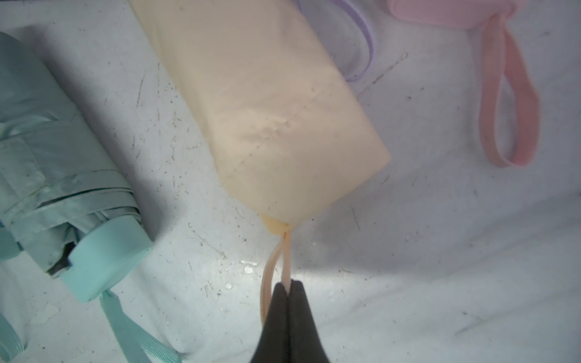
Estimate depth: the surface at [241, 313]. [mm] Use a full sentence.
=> The estimated depth of the surface at [241, 313] from the camera is 136 millimetres.
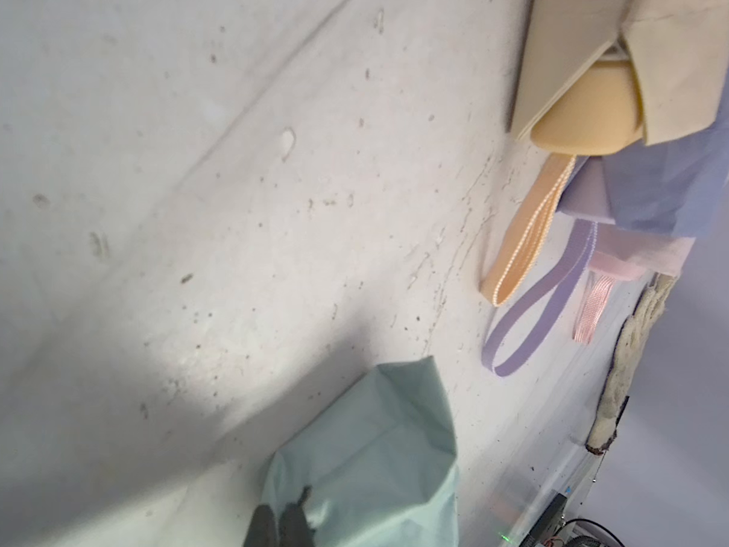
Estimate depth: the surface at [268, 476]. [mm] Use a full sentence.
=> The estimated depth of the surface at [268, 476] from the camera is 106 millimetres.
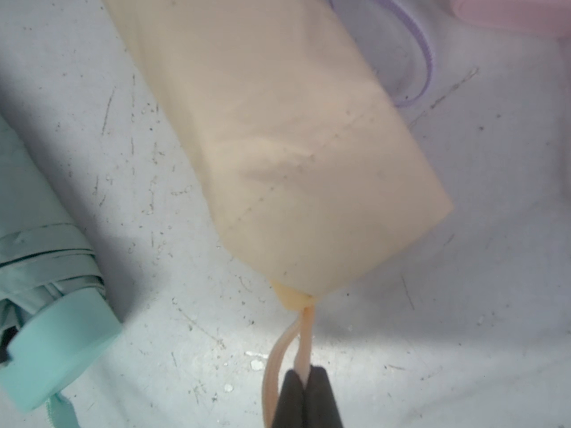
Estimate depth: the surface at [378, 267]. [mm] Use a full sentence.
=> The estimated depth of the surface at [378, 267] from the camera is 126 millimetres.
